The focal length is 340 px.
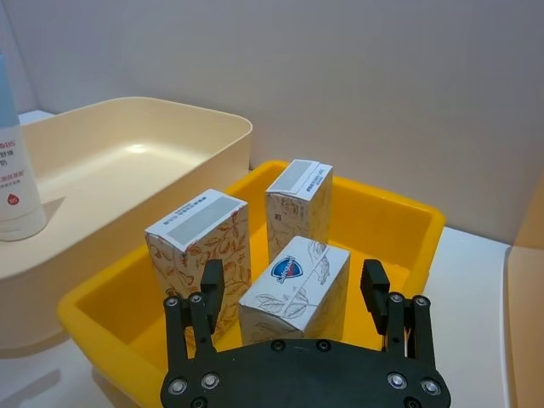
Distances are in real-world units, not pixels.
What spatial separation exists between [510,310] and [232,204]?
24.2 cm

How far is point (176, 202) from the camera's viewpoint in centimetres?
30.7

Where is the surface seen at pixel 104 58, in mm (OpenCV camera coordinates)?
(-272, -235, 533)

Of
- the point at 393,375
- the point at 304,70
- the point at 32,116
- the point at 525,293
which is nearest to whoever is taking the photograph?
the point at 393,375

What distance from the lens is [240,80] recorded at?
1.409 ft

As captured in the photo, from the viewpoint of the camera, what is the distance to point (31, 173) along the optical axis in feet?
1.10

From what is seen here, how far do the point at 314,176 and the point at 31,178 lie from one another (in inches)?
11.27

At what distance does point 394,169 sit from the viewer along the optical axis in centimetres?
38.8

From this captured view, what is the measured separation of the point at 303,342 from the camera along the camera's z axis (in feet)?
0.40

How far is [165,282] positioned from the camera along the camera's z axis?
21.6cm

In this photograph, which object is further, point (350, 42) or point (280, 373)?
point (350, 42)

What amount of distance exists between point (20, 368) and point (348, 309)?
24.5 centimetres

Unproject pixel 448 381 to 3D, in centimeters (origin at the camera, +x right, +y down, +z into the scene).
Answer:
(12.5, 12.7, 23.7)

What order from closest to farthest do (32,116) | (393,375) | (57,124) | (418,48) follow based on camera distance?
(393,375), (418,48), (57,124), (32,116)

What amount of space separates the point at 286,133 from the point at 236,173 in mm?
89

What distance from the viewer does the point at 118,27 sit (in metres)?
0.49

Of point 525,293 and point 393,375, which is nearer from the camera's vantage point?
point 393,375

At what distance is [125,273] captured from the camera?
0.717ft

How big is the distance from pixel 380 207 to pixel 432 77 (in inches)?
5.56

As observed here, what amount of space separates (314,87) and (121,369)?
33.5cm

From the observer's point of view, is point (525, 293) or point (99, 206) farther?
point (99, 206)

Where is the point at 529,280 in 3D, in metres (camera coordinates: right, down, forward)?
(0.188, 0.057, 0.243)

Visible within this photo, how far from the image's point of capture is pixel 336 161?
420mm
